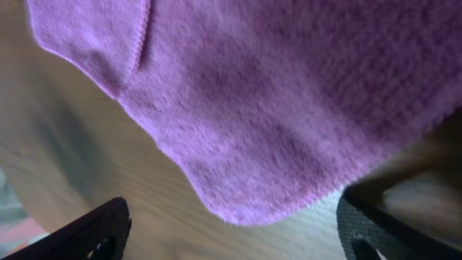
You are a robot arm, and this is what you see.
[request] Fingertips to the purple microfibre cloth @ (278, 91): how far?
Options: 5.3 centimeters | 47.4 centimeters | 22.8 centimeters | 11.0 centimeters
[reply] 5.3 centimeters
